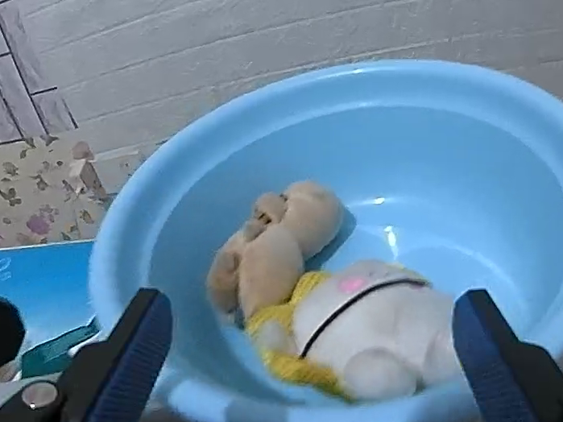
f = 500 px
Q1. Centring the light blue basin @ <463, 175> horizontally in the frame: does it need to travel right or left?
A1. left

Q2. In the wrist camera's frame, what's the left/right, up/down and forward/back translation from the tan plush toy @ <258, 269> to the light blue basin @ <463, 175>? I need it in mm. Use signs: + is left and down and forward.
A2. (-122, -49, 38)

Q3. Hey, quick question: would the tan plush toy be too wide for the gripper if the fingers open to 77 mm? True or false?
A3. false

